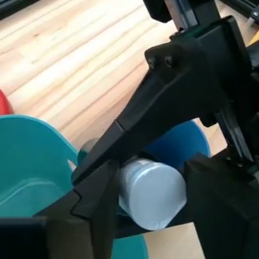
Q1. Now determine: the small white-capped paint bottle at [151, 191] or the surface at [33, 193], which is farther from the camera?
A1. The surface at [33, 193].

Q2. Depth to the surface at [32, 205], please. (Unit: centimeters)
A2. Roughly 28.3 cm.

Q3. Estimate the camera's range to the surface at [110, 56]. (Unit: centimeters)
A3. Roughly 40.2 cm.

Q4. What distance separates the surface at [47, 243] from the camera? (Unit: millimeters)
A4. Roughly 38 mm.

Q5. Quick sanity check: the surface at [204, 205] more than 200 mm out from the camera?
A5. No.

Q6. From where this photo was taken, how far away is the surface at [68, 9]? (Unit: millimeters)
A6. Roughly 436 mm.

